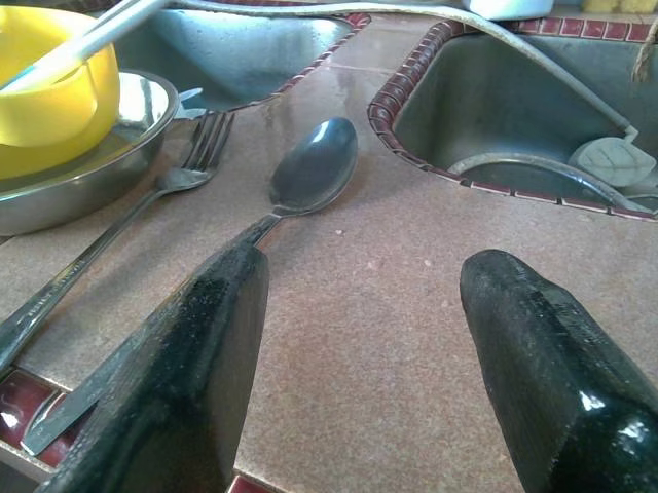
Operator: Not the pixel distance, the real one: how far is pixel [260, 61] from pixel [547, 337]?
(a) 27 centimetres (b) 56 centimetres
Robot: (b) 56 centimetres
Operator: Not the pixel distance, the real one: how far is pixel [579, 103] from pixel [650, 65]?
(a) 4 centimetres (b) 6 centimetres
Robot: (b) 6 centimetres
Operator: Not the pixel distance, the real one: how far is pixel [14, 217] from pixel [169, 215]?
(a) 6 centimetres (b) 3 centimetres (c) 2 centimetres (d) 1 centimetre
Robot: (a) 6 centimetres
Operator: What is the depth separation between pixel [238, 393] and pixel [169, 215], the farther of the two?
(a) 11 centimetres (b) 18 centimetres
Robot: (a) 11 centimetres
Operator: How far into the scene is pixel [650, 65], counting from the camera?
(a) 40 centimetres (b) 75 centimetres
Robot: (a) 40 centimetres
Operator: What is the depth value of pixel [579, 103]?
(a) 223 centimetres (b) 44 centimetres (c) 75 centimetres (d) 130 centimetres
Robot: (b) 44 centimetres
